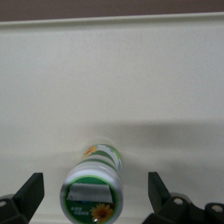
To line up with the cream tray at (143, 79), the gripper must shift right.
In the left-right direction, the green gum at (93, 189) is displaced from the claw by 0.002 metres to the left.
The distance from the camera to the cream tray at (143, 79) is 0.219 metres.
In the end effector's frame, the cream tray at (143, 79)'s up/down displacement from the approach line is 0.085 metres up.
